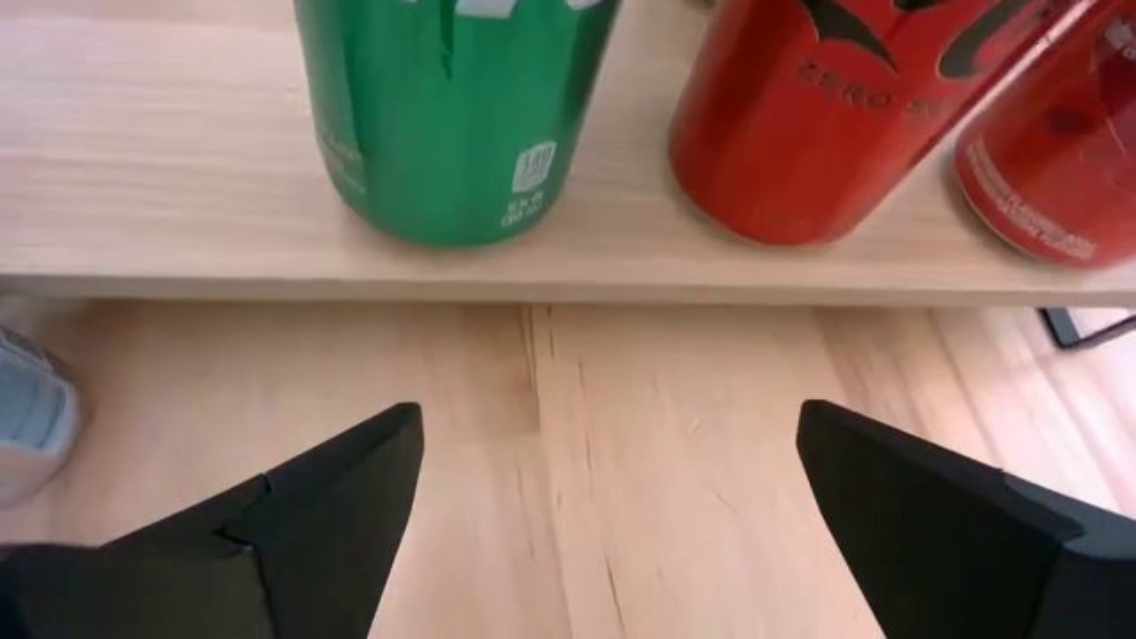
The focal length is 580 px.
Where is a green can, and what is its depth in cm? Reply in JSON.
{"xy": [451, 80], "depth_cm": 10.6}
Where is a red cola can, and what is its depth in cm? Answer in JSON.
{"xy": [835, 86], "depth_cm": 11.9}
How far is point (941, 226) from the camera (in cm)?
18.9
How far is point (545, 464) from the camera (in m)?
0.181
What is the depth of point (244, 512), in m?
0.065
